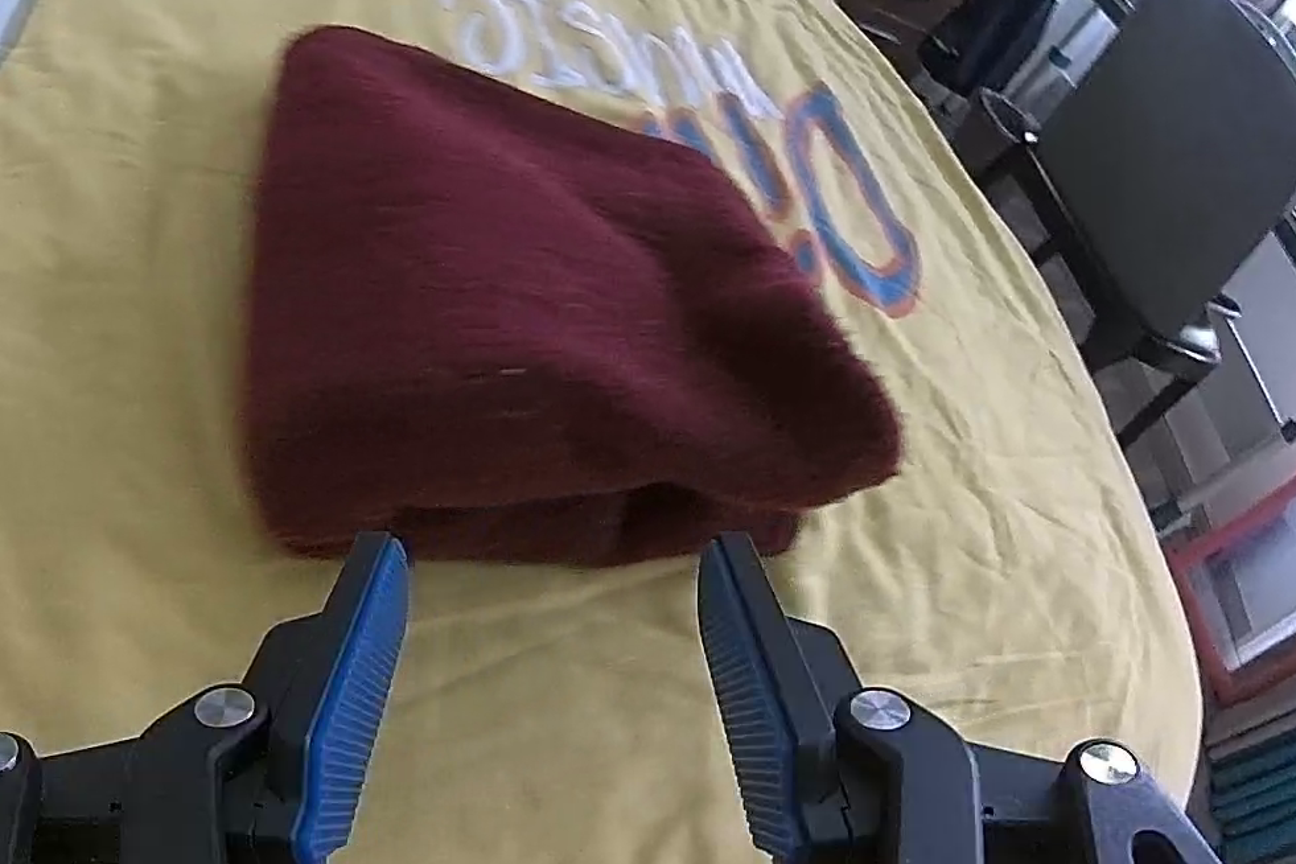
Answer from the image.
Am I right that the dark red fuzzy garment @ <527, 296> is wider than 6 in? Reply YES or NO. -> YES
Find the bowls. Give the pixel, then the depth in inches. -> can't see any bowls
